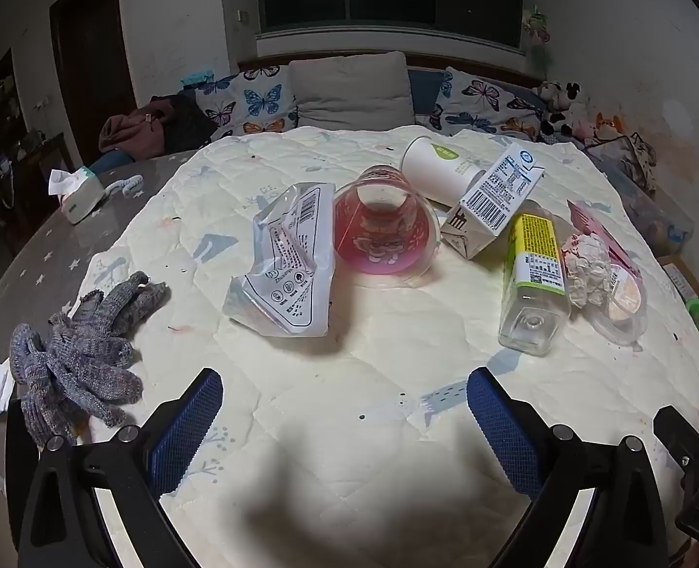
Q: If I drew a straight line from the surface at (220, 122) to the milk carton at (492, 203), how long would it be?
A: 161.3 centimetres
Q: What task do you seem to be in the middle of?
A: Probably picking up or sorting trash
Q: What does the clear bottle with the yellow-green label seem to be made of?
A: Transparent plastic
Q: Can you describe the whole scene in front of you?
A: You are facing a surface covered with a pale quilted cloth, with a group of empty-looking packages, cups and bottles on it and a pair of grey knitted gloves off to the left. Two dark gripper jaws with blue pads reach in from the bottom. Behind the surface are cushions, some with butterfly patterns, and a few stuffed toys.
